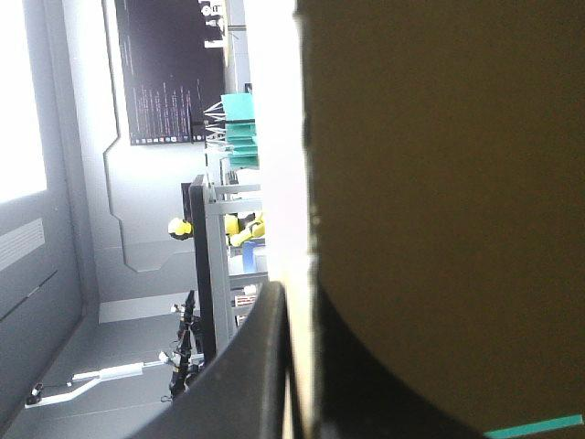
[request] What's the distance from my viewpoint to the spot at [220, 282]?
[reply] It's about 5.1 ft away.
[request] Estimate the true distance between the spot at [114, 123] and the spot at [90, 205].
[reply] I get 2.8 ft.
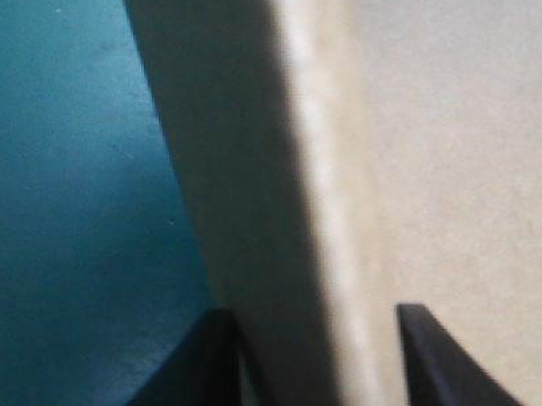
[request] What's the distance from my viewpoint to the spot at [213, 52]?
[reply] It's about 0.3 ft away.
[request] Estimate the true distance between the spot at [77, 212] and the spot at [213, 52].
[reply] I get 0.7 ft.
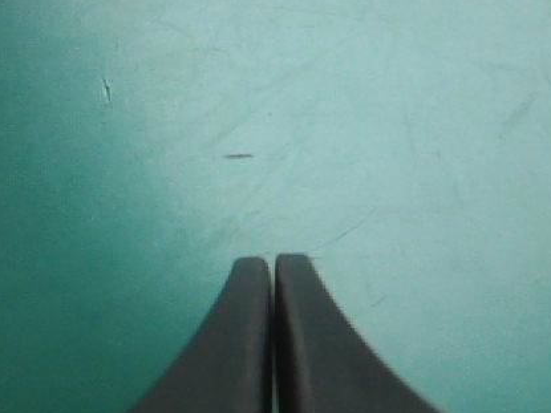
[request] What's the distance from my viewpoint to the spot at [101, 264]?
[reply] It's about 0.7 ft away.
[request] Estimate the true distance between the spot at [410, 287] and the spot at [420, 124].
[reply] I get 0.2 ft.
